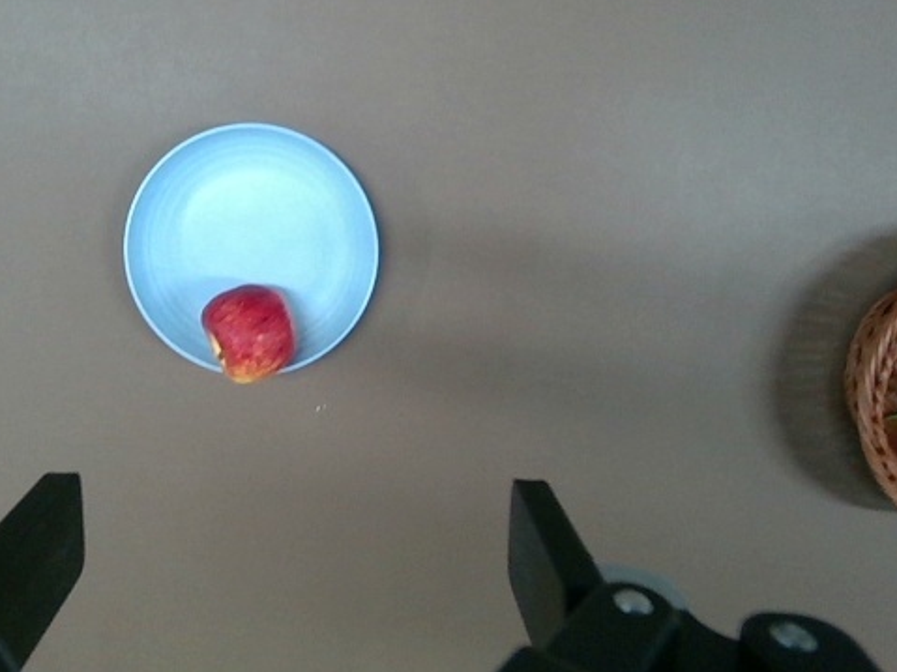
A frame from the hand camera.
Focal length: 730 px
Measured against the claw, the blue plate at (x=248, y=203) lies left.
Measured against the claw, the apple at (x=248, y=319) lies left.
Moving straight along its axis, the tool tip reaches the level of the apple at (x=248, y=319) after 0.367 meters.
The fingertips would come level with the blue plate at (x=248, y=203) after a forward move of 0.427 meters.
